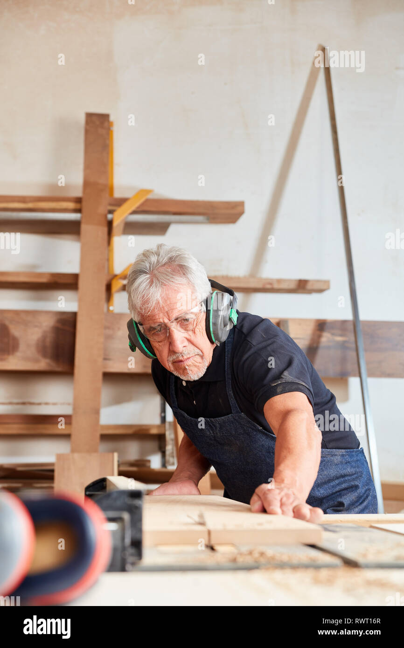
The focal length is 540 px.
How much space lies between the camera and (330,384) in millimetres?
3332

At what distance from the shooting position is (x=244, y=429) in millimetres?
1630

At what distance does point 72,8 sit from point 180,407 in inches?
112

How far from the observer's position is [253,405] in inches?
62.1

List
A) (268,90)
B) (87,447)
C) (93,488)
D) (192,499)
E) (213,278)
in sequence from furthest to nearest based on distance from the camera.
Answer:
(268,90), (213,278), (87,447), (93,488), (192,499)

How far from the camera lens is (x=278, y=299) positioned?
330cm

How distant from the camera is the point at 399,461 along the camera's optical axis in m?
3.29

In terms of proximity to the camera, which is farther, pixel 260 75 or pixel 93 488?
pixel 260 75

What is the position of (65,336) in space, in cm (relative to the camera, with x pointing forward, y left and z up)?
(244, 62, -6)

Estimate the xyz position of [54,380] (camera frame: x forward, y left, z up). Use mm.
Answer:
(3150, 864, -329)

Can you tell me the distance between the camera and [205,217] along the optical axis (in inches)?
113

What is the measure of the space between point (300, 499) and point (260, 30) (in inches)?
130

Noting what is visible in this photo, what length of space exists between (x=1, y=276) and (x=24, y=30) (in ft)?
5.44

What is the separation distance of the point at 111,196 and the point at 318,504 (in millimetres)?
2190

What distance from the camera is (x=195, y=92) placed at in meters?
3.39

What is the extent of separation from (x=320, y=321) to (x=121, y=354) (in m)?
1.00

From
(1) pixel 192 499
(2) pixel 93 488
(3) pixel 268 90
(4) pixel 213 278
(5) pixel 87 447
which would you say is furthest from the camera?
(3) pixel 268 90

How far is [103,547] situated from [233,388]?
3.69 ft

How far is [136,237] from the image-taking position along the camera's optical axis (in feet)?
10.6

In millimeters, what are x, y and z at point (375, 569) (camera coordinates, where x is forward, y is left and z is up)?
(622, -200, -284)

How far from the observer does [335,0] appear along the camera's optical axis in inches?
141

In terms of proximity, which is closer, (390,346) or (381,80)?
(390,346)
